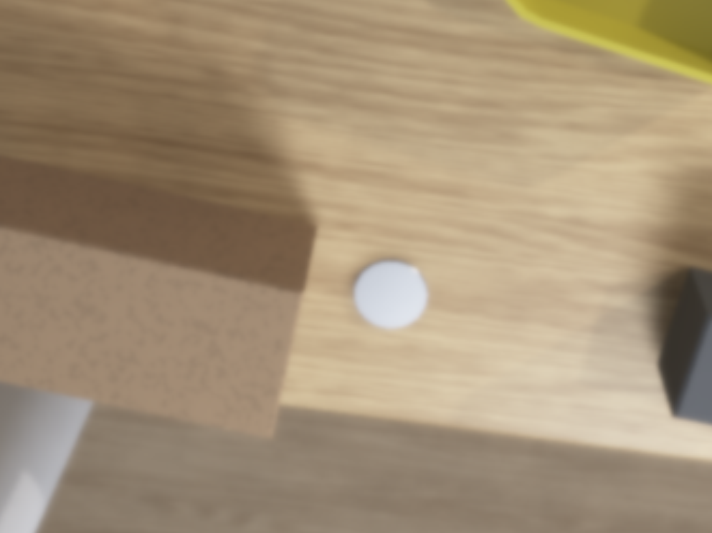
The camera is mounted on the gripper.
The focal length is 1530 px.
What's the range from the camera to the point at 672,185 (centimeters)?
44.4
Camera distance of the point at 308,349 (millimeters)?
470
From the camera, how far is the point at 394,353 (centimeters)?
46.9
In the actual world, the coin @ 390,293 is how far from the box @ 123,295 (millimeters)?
87
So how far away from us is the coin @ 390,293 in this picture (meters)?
0.460
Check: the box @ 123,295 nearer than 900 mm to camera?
yes
